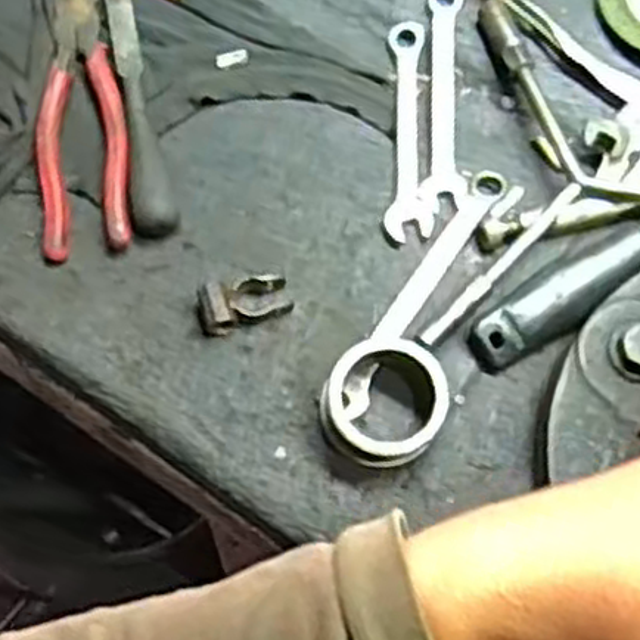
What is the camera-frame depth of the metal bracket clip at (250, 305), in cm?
55.6
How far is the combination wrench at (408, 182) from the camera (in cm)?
58.8
